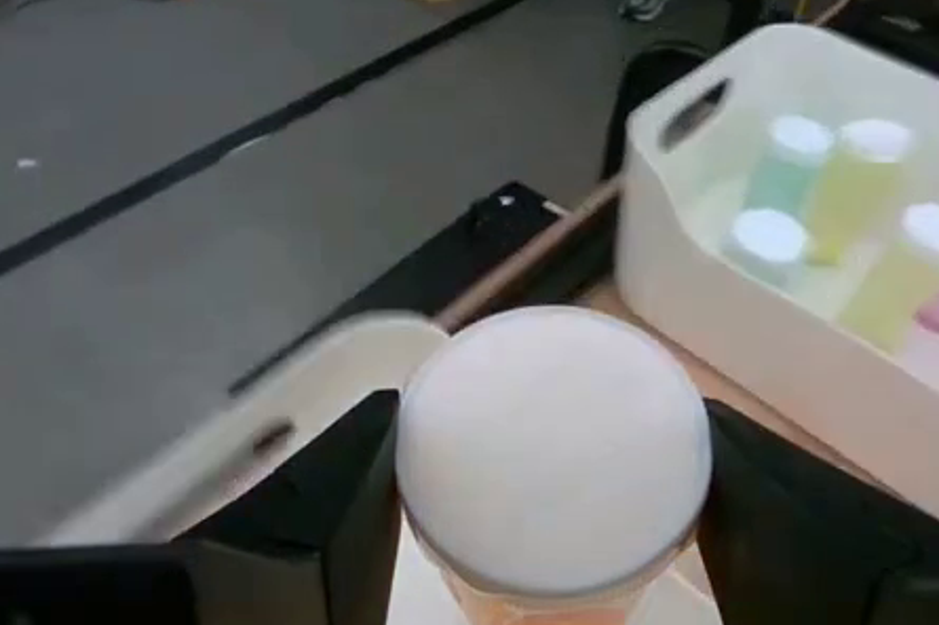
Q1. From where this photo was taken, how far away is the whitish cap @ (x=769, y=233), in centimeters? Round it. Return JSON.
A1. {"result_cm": 24}

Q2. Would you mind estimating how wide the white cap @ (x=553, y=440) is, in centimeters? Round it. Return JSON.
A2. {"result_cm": 4}

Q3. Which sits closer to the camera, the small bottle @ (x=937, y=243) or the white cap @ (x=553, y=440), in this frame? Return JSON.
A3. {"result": "white cap"}

